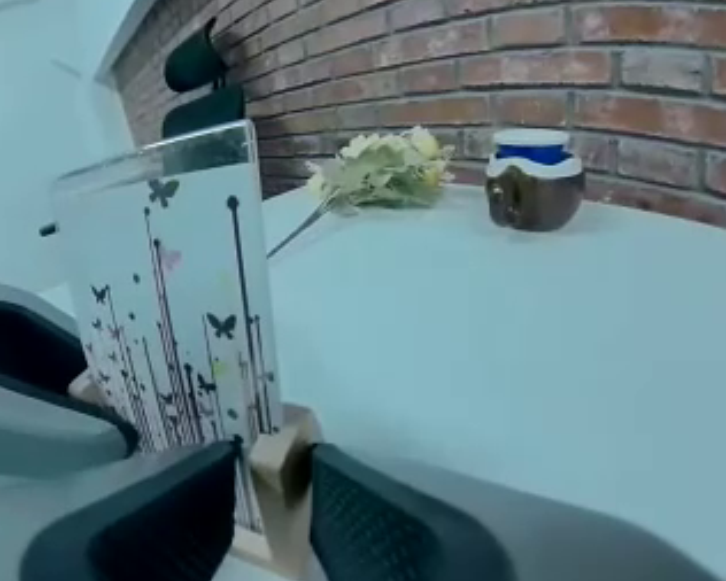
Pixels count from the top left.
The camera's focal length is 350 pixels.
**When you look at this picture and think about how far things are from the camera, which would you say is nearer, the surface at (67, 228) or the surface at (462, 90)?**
surface at (67, 228)

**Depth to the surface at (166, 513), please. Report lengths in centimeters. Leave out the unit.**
6.3

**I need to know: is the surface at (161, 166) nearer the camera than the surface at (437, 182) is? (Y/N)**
Y

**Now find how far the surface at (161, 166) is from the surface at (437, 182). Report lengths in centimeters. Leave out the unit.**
39.3

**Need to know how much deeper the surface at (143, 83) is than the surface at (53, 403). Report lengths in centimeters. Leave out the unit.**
131.6

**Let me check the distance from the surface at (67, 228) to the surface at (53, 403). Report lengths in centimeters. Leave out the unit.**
6.1

